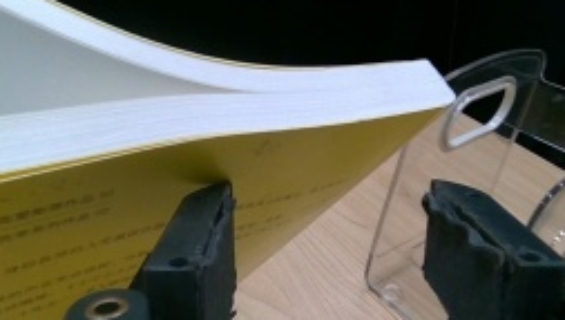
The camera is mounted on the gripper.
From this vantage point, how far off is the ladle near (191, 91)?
Can't see any ladle
Where in the image can you see the book?
(94, 151)
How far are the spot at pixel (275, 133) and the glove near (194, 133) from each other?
Not visible
Please tell me the depth of the spot at pixel (476, 148) as seen from the camera.
Around 12.8 inches
